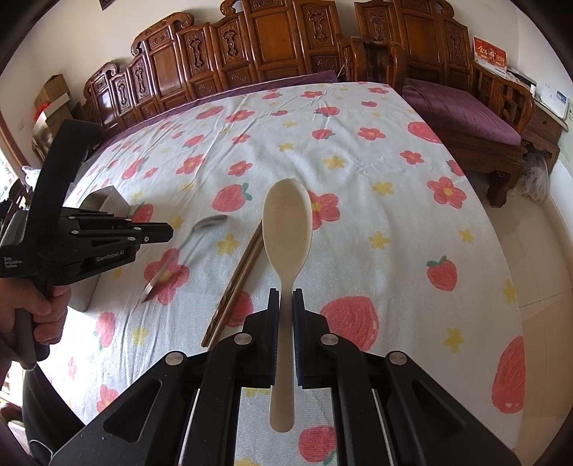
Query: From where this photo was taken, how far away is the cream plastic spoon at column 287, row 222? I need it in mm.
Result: 141 millimeters
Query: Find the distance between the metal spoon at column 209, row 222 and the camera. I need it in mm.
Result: 251 millimeters
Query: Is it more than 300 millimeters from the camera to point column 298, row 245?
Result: no
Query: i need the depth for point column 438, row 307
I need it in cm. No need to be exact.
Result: 15 centimeters
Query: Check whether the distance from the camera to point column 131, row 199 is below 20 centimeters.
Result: no
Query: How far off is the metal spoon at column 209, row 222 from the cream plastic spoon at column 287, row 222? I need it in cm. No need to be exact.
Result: 14 centimeters
